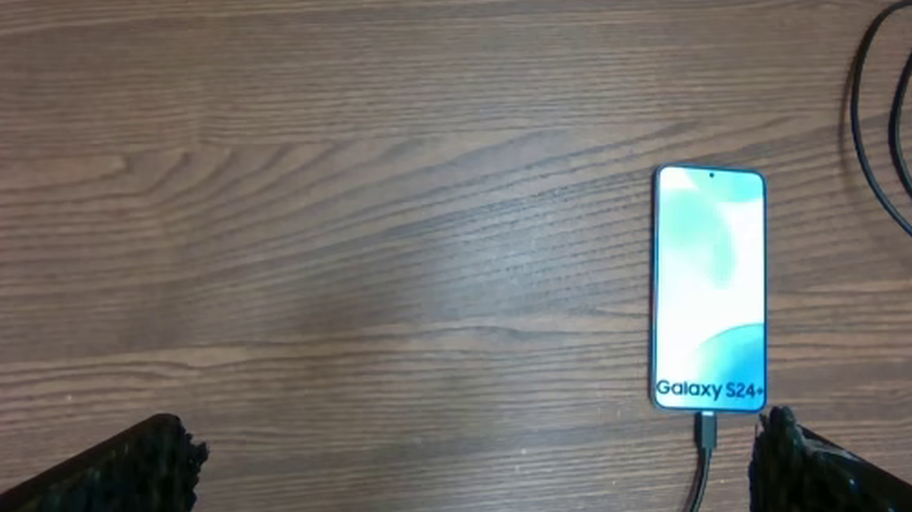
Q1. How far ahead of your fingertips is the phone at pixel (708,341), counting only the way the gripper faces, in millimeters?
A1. ~241 mm

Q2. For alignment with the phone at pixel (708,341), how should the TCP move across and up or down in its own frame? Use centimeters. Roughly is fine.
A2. Right: 15 cm; down: 15 cm

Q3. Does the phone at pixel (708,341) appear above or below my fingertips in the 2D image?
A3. Above

